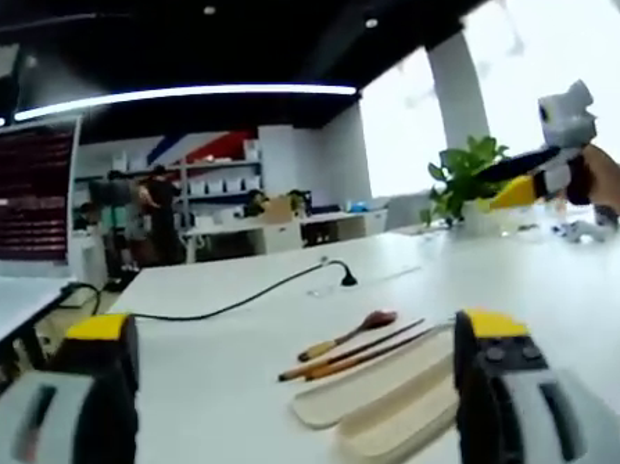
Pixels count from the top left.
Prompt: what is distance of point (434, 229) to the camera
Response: about 1.24 m

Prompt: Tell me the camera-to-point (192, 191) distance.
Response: about 4.54 m

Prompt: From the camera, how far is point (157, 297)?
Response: about 0.62 m

